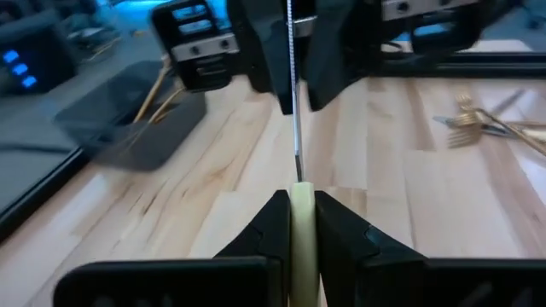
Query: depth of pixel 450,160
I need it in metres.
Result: about 0.334 m
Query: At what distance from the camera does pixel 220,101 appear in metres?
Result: about 0.504 m
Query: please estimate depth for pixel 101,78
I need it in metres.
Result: about 2.714 m
